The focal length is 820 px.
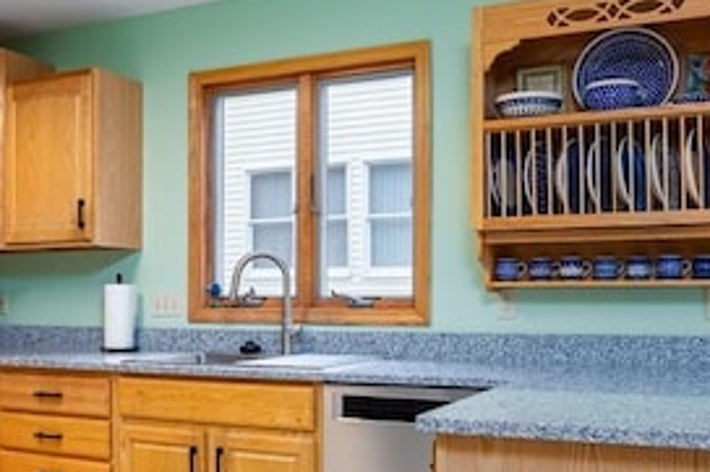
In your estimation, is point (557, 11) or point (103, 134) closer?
point (557, 11)

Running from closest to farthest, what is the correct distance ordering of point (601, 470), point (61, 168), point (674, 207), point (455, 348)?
point (601, 470) → point (674, 207) → point (455, 348) → point (61, 168)

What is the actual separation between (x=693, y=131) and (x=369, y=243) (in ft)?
4.39

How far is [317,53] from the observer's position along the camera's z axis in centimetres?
354

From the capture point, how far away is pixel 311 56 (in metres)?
3.55

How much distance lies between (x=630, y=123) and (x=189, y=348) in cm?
212

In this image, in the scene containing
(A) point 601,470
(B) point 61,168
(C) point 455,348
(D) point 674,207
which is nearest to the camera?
(A) point 601,470

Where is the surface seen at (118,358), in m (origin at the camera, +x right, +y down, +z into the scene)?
(-0.95, 0.50, 3.26)

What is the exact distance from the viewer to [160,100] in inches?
153

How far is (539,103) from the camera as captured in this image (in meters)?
2.85

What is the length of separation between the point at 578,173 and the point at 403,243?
2.77 ft

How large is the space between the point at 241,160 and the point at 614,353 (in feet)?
6.05

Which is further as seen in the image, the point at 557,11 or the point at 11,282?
the point at 11,282

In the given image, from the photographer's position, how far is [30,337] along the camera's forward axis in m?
4.10

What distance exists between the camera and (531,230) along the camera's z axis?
282 cm

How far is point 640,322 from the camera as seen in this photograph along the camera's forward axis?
2883 mm

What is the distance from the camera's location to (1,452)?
335cm

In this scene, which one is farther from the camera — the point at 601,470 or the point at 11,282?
the point at 11,282

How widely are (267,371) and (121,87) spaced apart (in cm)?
171

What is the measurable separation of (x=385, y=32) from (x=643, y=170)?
1240 millimetres

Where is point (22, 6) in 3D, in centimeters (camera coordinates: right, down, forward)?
(-152, -104, 385)

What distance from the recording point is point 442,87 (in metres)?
3.29

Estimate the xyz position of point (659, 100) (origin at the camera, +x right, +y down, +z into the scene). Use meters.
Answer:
(1.01, -0.44, 2.78)
